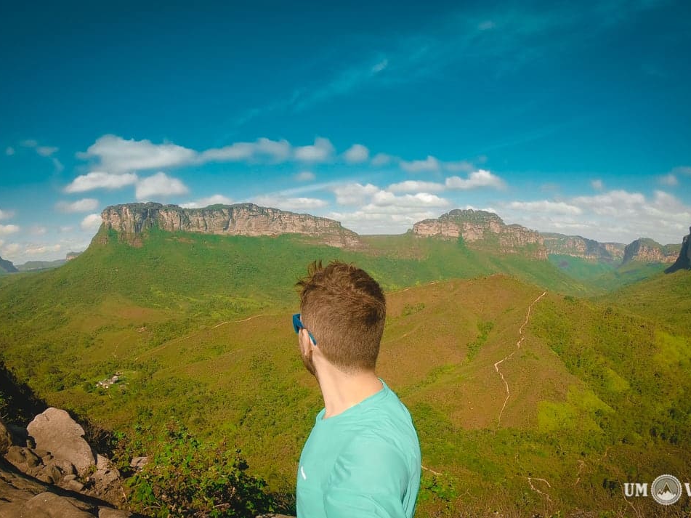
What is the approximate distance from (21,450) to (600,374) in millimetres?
42679

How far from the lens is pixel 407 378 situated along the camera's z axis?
3852 cm

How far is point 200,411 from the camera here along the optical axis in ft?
115

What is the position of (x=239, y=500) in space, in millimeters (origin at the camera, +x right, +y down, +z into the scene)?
(-1961, 4507, 6783)

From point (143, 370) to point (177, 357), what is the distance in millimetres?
4483

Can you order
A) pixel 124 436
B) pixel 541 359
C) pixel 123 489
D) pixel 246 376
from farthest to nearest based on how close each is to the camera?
pixel 246 376 > pixel 541 359 > pixel 124 436 > pixel 123 489

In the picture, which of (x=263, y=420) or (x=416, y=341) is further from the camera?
(x=416, y=341)

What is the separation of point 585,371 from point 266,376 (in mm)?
33020

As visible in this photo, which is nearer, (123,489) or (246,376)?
(123,489)

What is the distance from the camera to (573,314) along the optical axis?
141ft

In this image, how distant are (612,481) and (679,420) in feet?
41.5

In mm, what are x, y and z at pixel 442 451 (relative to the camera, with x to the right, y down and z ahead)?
(7075, 14069, 26591)

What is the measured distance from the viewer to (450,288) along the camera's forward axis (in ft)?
181

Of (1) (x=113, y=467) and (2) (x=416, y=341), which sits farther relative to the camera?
(2) (x=416, y=341)

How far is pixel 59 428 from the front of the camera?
9.04 meters

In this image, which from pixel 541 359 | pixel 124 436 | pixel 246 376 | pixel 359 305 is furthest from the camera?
pixel 246 376

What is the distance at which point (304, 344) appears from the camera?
226 cm

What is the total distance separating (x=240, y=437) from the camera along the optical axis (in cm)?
3035

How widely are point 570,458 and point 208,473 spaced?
28.7m

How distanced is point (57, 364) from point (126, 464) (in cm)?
5999

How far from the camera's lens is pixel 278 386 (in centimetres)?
3898

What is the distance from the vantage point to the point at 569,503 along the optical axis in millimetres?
21561

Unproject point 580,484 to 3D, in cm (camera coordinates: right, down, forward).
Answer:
(1507, 1454, 2352)
